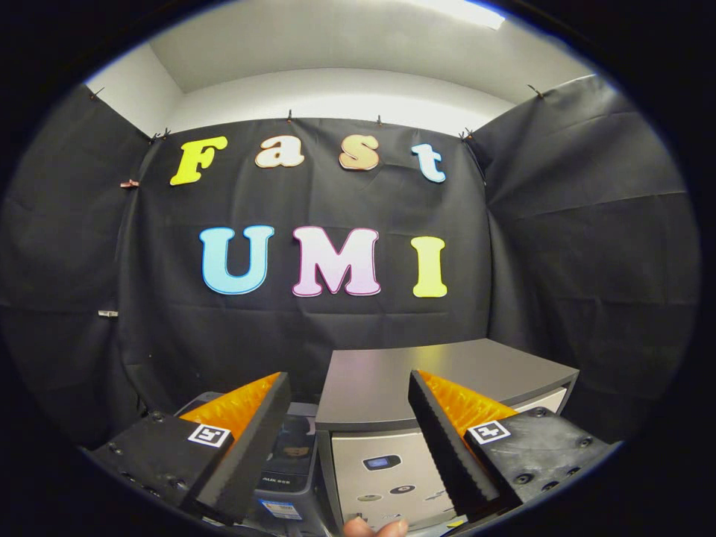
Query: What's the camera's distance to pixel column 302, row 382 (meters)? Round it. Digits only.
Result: 0.78
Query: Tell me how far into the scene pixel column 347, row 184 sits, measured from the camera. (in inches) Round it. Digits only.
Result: 39
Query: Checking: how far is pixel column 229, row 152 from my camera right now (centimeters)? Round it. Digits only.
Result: 91
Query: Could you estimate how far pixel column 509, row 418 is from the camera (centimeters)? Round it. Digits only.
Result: 6
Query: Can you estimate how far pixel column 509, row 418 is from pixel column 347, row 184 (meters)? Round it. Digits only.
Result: 1.04
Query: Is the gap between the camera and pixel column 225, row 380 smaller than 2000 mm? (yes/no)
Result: Yes
